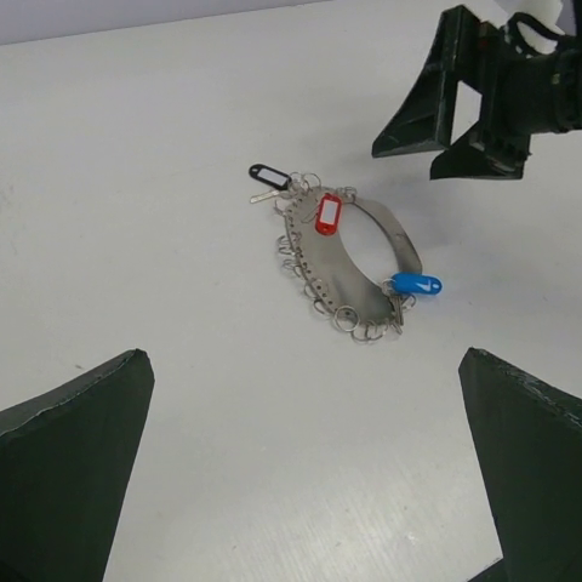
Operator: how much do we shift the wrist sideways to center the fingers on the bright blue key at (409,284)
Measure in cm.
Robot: 8.8 right
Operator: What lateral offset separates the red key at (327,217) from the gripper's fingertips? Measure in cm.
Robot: 1.3 right
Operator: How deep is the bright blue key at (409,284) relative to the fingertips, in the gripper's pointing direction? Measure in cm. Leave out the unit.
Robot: 24.0
